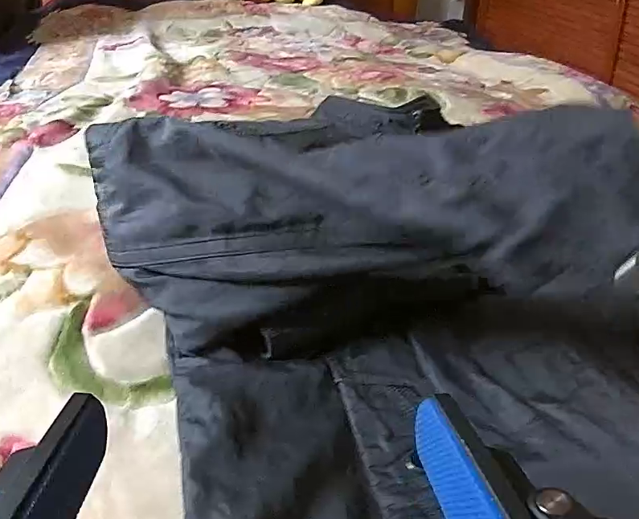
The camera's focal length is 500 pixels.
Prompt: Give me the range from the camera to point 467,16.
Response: roughly 1570 millimeters

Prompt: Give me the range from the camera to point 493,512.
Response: roughly 73 millimeters

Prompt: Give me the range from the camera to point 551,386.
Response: roughly 240 millimeters

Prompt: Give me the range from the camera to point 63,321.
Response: roughly 259 millimeters

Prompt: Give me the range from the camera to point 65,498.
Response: roughly 76 millimeters

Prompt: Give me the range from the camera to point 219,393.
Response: roughly 211 millimeters

